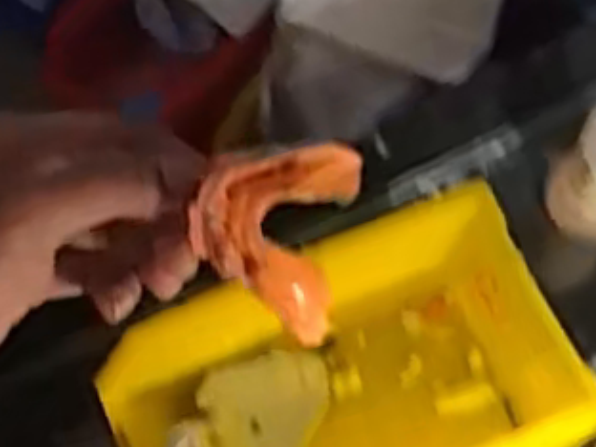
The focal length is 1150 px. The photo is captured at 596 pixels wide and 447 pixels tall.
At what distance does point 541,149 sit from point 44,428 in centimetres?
26.7

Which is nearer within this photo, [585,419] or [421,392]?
[585,419]

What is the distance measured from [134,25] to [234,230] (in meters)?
0.36

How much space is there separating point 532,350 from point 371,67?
0.751 ft

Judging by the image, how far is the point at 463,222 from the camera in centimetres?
45.4

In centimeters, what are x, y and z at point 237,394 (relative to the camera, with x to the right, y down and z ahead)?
(-2.5, 7.1, 47.7)

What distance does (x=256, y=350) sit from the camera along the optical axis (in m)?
0.48

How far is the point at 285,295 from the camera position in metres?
0.37

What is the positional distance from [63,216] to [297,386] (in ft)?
0.55

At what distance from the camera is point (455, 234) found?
457 mm

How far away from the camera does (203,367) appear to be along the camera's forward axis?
0.47 meters

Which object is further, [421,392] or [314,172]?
[421,392]

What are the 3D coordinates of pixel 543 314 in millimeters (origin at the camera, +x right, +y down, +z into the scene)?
(96, 36, 461)

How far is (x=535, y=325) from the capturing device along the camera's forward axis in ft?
1.52

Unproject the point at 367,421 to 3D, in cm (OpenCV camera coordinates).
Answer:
(3.0, 8.4, 49.2)

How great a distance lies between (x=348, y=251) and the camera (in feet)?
1.48

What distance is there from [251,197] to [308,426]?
0.500ft

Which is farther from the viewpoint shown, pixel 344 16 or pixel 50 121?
pixel 344 16

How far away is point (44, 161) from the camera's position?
36.5cm

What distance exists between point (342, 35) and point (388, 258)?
0.21 meters

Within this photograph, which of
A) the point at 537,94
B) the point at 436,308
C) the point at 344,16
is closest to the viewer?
the point at 436,308

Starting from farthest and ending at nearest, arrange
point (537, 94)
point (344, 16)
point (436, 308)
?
point (344, 16), point (537, 94), point (436, 308)

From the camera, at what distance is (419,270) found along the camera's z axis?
47.3 centimetres
